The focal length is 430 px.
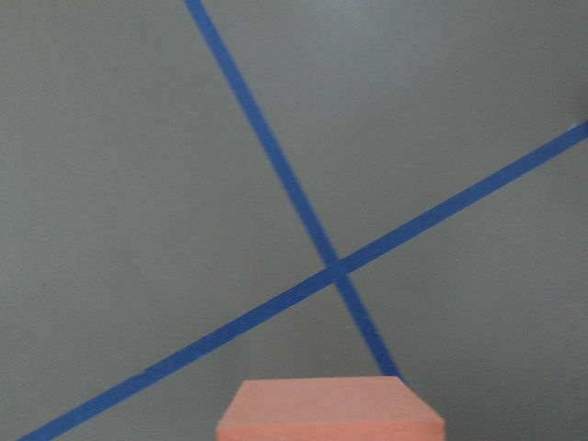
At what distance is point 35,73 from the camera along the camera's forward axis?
0.287 m

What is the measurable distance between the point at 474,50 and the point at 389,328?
0.635ft

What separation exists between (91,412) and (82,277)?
8.3 cm

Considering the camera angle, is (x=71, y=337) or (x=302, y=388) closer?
(x=302, y=388)

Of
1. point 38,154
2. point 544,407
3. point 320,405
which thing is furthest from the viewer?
point 38,154

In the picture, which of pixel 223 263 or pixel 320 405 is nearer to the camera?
pixel 320 405

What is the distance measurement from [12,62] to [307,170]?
8.42 inches

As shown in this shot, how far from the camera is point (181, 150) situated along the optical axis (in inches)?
11.02

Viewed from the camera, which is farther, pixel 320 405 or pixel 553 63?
pixel 553 63

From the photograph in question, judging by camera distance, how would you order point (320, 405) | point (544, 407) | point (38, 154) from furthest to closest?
point (38, 154) > point (544, 407) > point (320, 405)

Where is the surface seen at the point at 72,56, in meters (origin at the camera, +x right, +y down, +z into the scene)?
(-0.150, -0.113, 0.288)

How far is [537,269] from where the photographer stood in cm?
26.9

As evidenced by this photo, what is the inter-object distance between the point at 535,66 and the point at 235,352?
0.890 ft

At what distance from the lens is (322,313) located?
26.7 cm

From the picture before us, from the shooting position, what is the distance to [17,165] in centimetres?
28.0

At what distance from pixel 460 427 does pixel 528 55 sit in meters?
0.245

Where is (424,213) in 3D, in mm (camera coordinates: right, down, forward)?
(84, -6, 274)

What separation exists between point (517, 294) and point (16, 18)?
0.381m

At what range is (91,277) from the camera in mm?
271

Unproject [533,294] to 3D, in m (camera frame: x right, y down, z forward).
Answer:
(0.150, 0.045, 0.267)

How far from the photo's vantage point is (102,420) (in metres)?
0.261

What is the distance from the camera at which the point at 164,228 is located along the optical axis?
0.899ft

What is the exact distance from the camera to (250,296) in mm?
268
